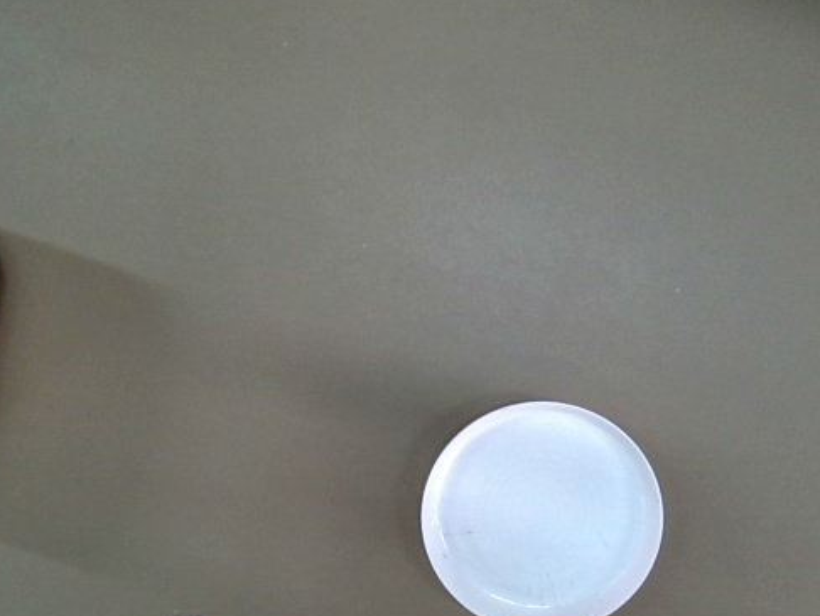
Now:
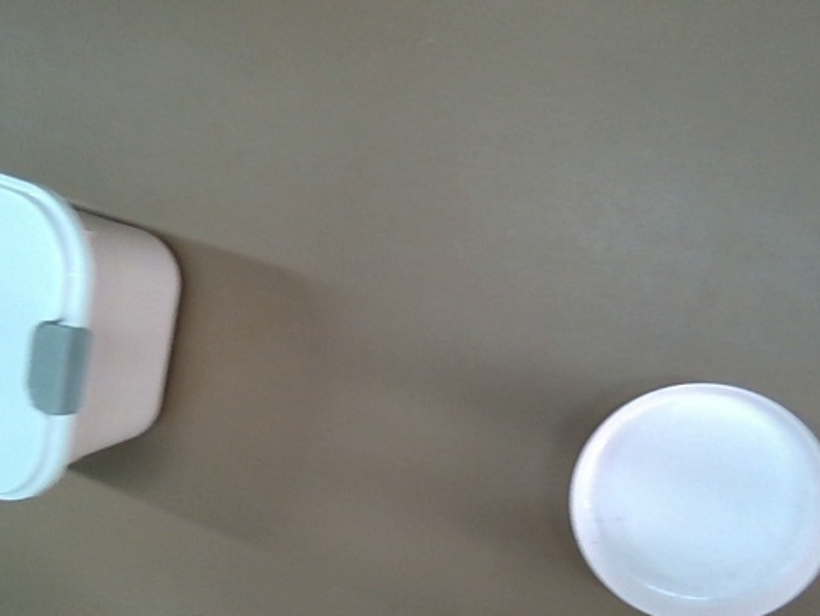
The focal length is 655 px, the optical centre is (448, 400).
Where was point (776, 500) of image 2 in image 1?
[611, 512]
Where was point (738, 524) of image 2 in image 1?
[577, 535]
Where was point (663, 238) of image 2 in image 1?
[512, 260]
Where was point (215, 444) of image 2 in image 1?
[38, 458]
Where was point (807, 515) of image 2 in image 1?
[638, 526]
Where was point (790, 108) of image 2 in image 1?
[627, 146]
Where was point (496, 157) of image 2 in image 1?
[351, 169]
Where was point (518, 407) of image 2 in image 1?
[370, 422]
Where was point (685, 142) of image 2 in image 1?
[533, 169]
